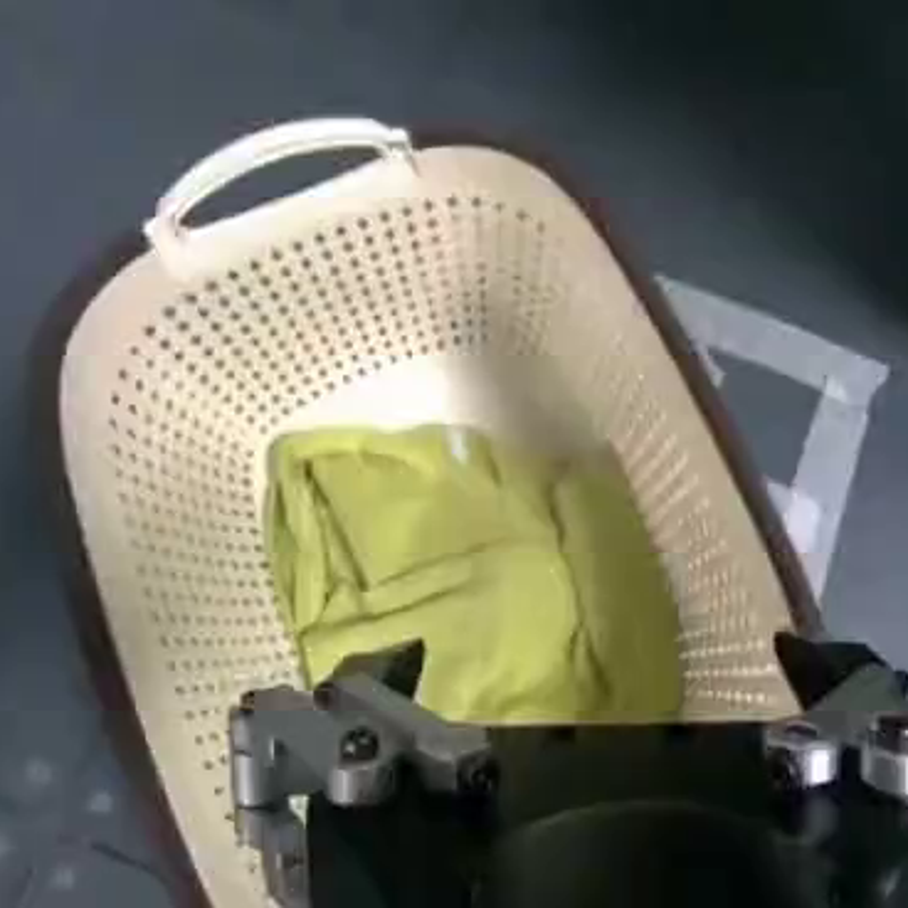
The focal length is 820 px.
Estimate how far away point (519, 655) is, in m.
0.526
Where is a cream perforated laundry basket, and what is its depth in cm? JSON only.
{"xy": [418, 294], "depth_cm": 55.8}
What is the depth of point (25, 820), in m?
0.543
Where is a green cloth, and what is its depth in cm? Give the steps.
Location: (457, 544)
Opposite edges: (275, 574), (662, 574)
Size in pixels = 662 - 275 = 387 px
Real size ≈ 27.1 cm
Depth = focal length · real size / size in pixels = 820 · 27.1 / 387 = 57.4 cm
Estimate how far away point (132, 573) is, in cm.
41.8
